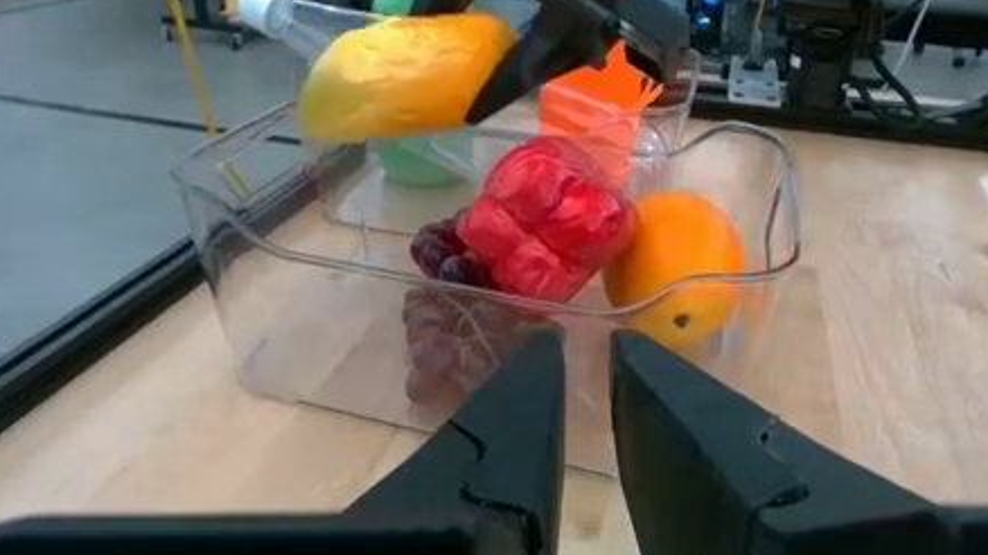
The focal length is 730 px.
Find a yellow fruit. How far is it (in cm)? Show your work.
Location: (402, 71)
Edges: (403, 20), (415, 134)
Span in pixels = sqrt((415 - 403)^2 + (134 - 20)^2) = 115 px
Actual span ≈ 5.4 cm
Depth = focal length * actual span / span in pixels = 730 * 5.4 / 115 = 34.3 cm
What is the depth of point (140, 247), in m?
2.215
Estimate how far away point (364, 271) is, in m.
0.289
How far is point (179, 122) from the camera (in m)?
3.151
